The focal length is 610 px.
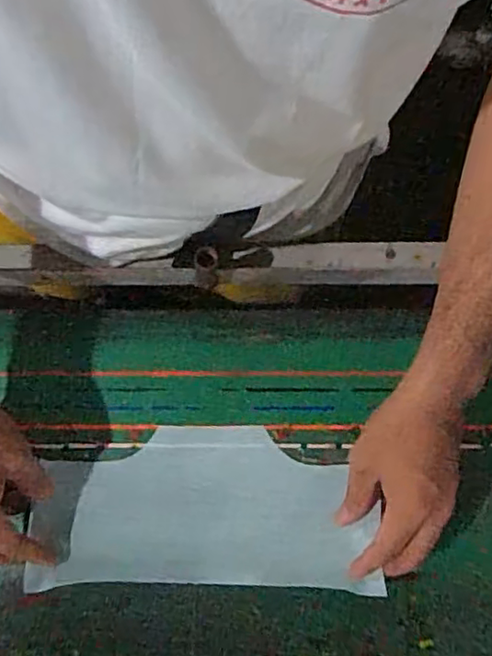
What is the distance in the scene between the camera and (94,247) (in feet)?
1.754

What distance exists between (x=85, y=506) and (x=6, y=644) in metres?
0.129

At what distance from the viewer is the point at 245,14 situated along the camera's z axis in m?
0.266

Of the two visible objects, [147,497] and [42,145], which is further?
[147,497]

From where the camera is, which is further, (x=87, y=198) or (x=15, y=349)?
(x=15, y=349)

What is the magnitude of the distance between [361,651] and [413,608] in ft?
0.182

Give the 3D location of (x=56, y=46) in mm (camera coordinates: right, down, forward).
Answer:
(-83, -123, 272)

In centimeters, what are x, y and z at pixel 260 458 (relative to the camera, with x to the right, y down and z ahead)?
(1.3, 11.4, 52.9)

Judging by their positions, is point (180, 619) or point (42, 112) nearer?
point (42, 112)

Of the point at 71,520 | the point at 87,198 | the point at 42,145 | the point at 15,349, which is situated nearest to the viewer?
the point at 42,145

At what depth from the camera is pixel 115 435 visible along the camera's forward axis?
52.9 centimetres

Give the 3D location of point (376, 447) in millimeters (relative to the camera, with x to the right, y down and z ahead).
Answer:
(98, 90, 459)

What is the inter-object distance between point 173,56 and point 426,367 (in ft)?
0.928

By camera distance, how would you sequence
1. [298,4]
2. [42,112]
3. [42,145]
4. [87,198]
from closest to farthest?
[298,4] → [42,112] → [42,145] → [87,198]

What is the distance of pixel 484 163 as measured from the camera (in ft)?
1.392

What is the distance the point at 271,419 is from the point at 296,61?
1.030 feet

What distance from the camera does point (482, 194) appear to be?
0.425 m

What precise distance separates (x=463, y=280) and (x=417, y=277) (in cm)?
14.0

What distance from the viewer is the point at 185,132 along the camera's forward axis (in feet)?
1.090

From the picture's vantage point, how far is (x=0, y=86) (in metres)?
0.309

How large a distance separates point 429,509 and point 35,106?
36.5 cm

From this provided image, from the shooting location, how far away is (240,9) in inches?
10.39

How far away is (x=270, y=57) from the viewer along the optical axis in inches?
11.82
